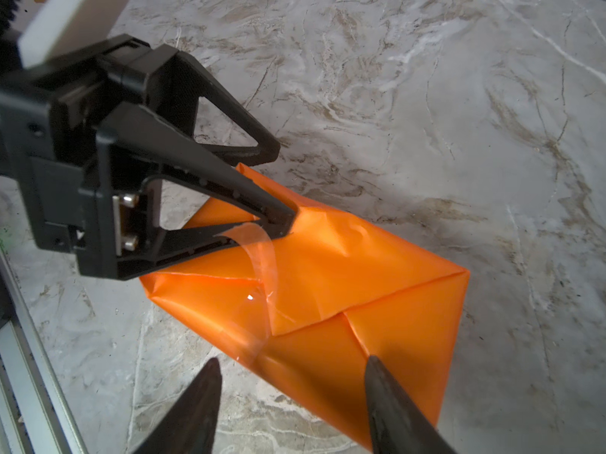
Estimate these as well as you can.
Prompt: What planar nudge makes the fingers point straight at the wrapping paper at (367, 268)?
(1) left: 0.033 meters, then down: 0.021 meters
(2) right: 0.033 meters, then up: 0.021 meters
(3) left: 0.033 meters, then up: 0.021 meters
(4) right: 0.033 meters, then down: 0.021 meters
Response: (2) right: 0.033 meters, then up: 0.021 meters

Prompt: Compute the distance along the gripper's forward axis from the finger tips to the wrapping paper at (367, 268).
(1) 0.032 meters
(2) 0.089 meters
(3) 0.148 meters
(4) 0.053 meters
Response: (1) 0.032 meters

